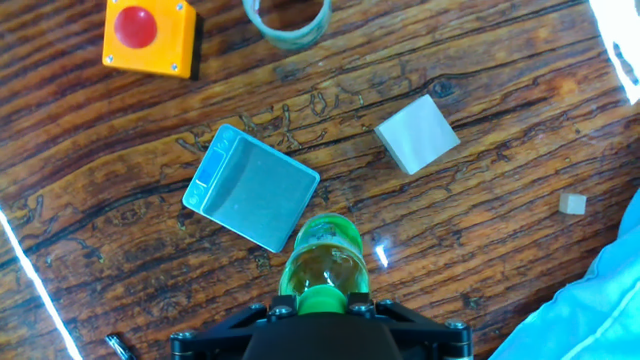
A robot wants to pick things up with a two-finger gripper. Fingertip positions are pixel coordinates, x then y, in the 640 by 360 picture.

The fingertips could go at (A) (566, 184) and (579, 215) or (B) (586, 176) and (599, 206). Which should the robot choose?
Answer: A

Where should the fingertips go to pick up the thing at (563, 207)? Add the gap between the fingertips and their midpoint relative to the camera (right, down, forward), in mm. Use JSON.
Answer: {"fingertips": [[562, 230], [575, 174]], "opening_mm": 64, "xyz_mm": [274, 18, 508]}

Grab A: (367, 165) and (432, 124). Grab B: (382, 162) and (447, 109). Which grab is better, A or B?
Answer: B

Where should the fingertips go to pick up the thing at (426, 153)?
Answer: [[382, 156], [446, 113]]

